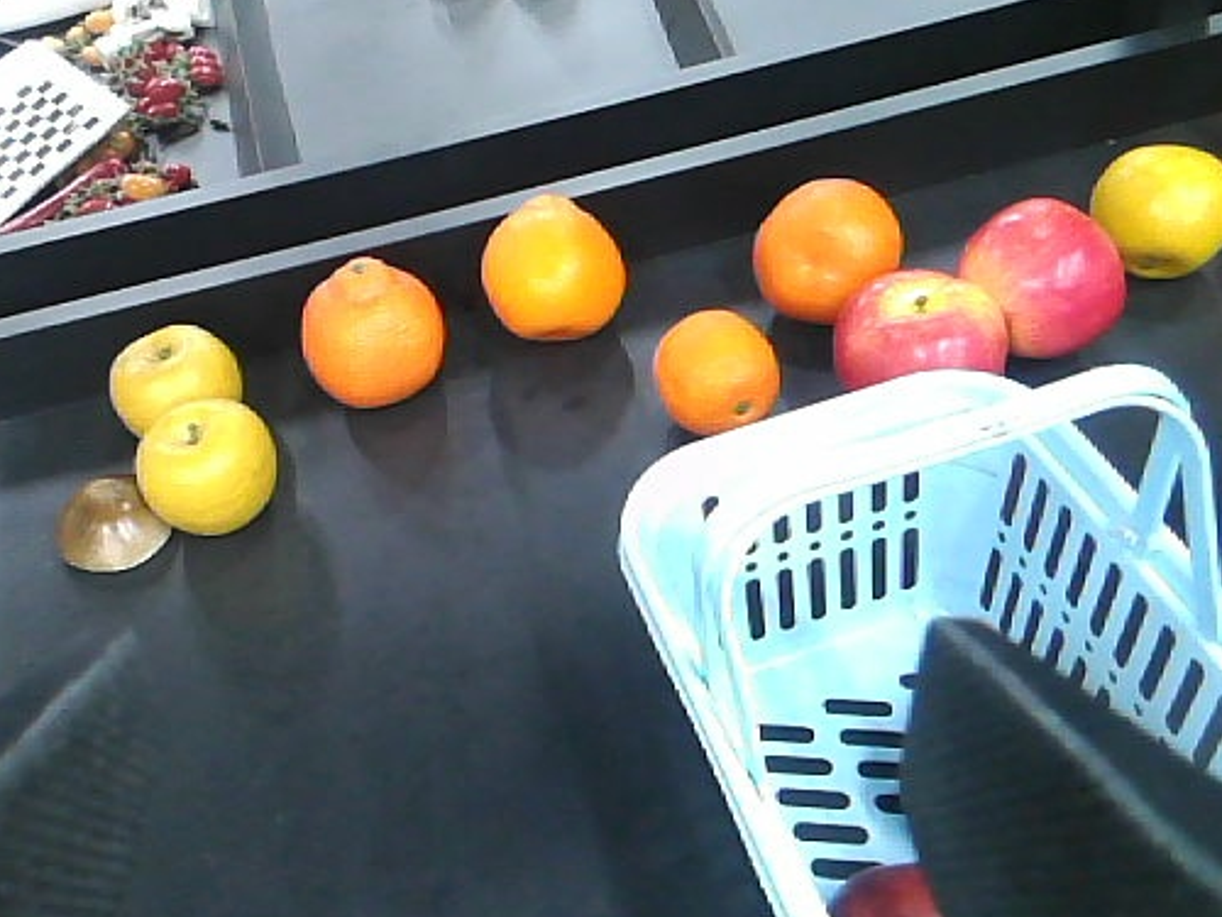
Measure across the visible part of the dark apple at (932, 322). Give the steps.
True span ≈ 9.1 cm
Edge pixels: (834, 333), (1004, 315)
Apparent span = √((1004 - 834)² + (333 - 315)²) = 171 px
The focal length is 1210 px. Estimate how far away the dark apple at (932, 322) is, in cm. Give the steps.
Depth = focal length · true span / apparent span = 1210 · 9.1 / 171 = 64.4 cm
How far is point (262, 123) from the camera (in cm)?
103.8
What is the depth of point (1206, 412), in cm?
68.5
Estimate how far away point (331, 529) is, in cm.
72.7
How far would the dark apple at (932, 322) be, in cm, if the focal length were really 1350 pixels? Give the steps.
Depth = focal length · true span / apparent span = 1350 · 9.1 / 171 = 71.8 cm
